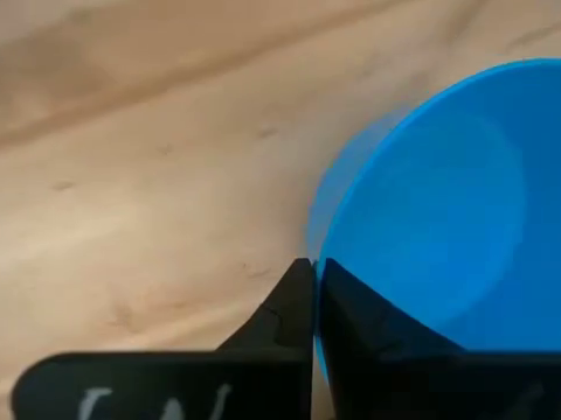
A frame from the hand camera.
(1) Looking at this photo, what's the depth of the surface at (231, 145) (centimetres)? A rough figure will do.
Solution: 14
(2) Work out how far the surface at (80, 291) is from the camera's viewpoint. In centimetres, please. A rough figure will do.
Solution: 16
(3) Please tell me the depth of the surface at (99, 195) as seen from the camera. In centimetres, please. A rough figure will do.
Solution: 15
(4) How far is the surface at (468, 180) from where the picture was taken (centimetres)? A rough figure will do.
Solution: 15
